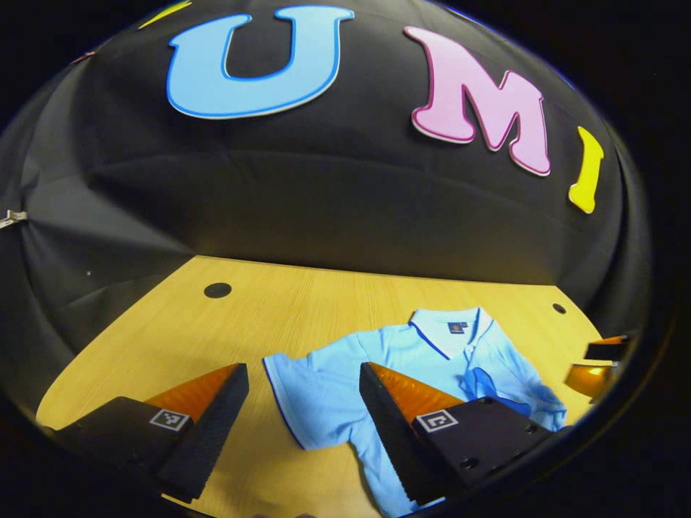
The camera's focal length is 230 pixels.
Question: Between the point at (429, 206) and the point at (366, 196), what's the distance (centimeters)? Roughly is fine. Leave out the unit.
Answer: 11

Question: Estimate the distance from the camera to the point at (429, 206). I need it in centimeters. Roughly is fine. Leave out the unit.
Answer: 37

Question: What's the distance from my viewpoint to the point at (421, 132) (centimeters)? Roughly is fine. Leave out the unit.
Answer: 29

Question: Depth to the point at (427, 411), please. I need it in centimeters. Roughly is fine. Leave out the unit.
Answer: 8

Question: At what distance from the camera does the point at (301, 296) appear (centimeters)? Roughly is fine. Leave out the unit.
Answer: 38

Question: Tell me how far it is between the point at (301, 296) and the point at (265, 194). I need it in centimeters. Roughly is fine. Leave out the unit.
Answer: 21

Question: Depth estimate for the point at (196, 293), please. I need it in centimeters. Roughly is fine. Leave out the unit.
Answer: 34

